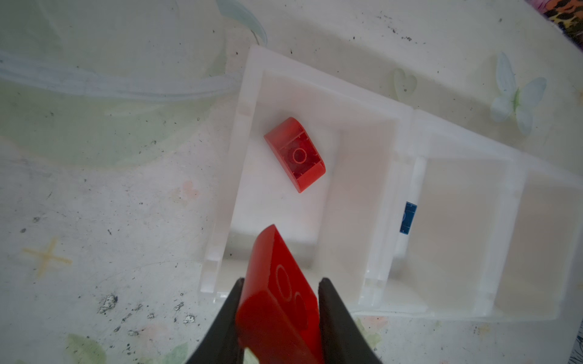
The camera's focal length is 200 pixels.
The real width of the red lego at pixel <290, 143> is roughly 3.5 cm.
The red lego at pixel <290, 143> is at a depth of 18.3 cm.
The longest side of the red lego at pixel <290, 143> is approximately 5.9 cm.
